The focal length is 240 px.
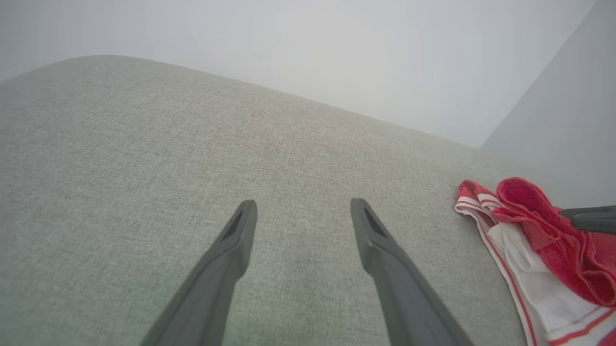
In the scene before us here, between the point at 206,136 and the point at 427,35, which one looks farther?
the point at 427,35

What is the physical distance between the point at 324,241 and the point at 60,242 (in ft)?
0.548

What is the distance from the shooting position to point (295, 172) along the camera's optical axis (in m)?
0.224

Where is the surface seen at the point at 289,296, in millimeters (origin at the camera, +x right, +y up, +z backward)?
(-10, -82, -143)

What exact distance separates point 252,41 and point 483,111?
610 mm

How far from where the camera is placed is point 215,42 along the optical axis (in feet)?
1.762

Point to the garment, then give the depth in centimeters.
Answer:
(529, 249), 17.8 centimeters

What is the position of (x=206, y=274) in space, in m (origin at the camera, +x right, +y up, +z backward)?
(-0.028, -0.032, -0.065)

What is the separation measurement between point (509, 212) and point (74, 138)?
1.241ft

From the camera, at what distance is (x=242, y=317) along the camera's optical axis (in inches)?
5.09

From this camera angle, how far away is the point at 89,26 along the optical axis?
1.699 feet

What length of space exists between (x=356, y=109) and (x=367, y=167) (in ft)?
1.320

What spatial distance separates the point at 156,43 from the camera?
0.540 meters

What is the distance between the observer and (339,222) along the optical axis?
0.623 ft

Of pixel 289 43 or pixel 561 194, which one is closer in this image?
pixel 561 194

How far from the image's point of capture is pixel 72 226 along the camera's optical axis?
14.3 centimetres

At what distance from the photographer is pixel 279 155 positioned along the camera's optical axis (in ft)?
0.784
